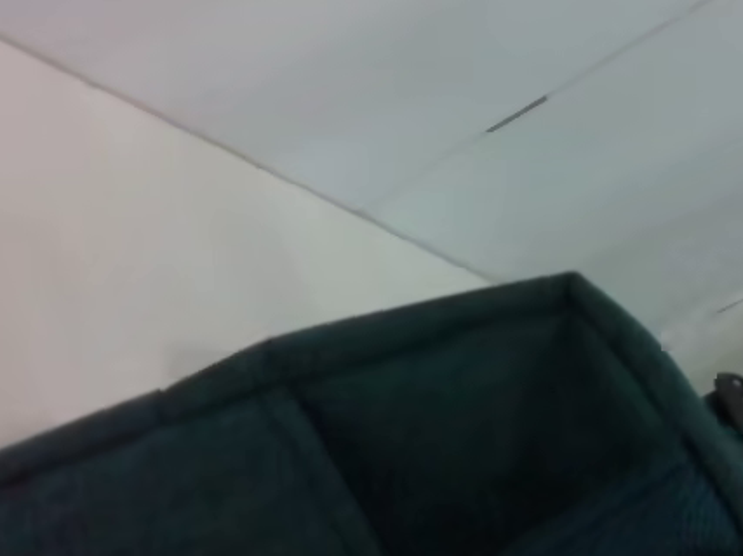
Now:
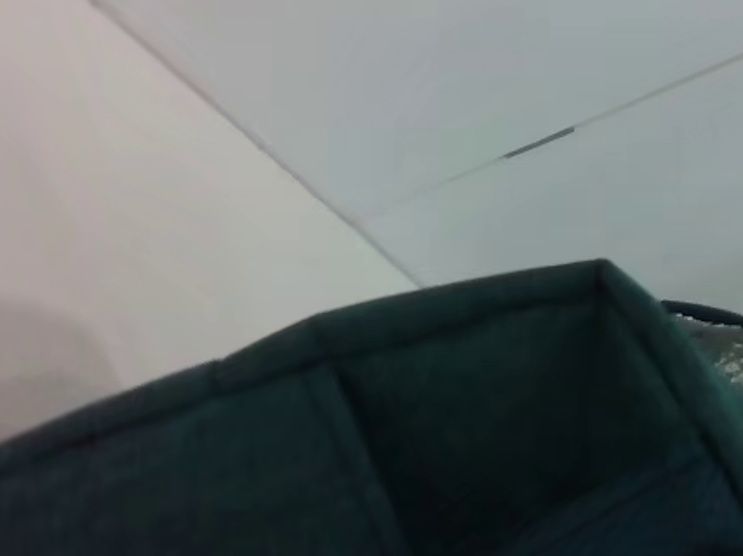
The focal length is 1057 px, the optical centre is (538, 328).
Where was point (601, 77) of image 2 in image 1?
[559, 50]
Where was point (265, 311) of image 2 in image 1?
[288, 317]
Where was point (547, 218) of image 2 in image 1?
[543, 174]
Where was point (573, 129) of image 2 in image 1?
[546, 97]
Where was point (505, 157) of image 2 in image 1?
[488, 132]
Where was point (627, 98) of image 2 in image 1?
[590, 62]
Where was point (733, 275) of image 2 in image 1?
[742, 189]
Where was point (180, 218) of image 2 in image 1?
[196, 254]
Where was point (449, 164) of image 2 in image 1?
[438, 148]
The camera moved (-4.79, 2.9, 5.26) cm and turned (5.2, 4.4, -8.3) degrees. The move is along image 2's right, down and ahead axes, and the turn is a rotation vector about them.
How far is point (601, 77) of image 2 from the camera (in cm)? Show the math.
Match in image 1: (559, 50)
Lens distortion: small
Corrected for the turn = (559, 50) rotated by (-5.2, -4.4, 8.3) degrees = (511, 150)
Shift in x = 511 - 601 = -90 px
Pixels from centre = 511 - 538 = -27 px
Depth = (focal length · move right - pixels from centre · move ahead) / shift = (1057 · (-4.79) - (-27) · 5.26) / (-90) = (-5063.03 - (-142.02)) / (-90) = -4921.01 / (-90) = 54.7 cm
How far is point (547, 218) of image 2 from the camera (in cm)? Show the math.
Match in image 1: (543, 174)
Lens distortion: small
Corrected for the turn = (543, 174) rotated by (-5.2, -4.4, 8.3) degrees = (477, 267)
Shift in x = 477 - 547 = -70 px
Pixels from centre = 477 - 538 = -61 px
Depth = (focal length · move right - pixels from centre · move ahead) / shift = (1057 · (-4.79) - (-61) · 5.26) / (-70) = (-5063.03 - (-320.86)) / (-70) = -4742.17 / (-70) = 67.7 cm
